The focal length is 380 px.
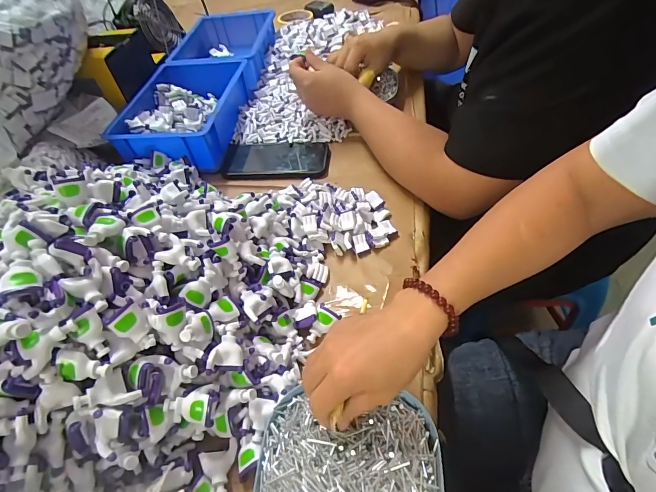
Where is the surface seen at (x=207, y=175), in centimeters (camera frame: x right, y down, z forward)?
(-19.5, -11.5, 62.1)

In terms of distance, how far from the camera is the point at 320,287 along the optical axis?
1.478ft

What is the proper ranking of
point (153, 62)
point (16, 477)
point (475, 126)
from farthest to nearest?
point (153, 62) → point (475, 126) → point (16, 477)

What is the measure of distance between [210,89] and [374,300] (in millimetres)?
598

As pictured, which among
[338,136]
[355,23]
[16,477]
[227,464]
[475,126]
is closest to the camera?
[16,477]

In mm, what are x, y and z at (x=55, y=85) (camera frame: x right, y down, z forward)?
(-422, -249, 595)

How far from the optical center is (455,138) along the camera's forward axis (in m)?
0.465

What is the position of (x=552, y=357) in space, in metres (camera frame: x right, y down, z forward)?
(0.258, 0.128, 0.439)

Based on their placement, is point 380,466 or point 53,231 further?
point 53,231

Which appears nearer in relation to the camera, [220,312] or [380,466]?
[380,466]

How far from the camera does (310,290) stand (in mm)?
437

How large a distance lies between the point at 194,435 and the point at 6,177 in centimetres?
40.4

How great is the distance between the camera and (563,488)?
0.306 metres

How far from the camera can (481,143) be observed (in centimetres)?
44.4

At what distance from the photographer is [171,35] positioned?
93.9cm

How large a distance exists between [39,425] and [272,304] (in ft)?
0.667

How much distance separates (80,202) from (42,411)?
0.656 feet

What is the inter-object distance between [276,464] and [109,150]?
2.082 ft

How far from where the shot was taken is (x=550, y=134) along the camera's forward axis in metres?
0.411

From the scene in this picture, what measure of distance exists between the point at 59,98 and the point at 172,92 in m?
0.198

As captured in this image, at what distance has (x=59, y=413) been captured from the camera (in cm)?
29.0

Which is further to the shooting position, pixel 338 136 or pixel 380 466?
pixel 338 136

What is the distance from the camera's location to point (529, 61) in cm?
38.4
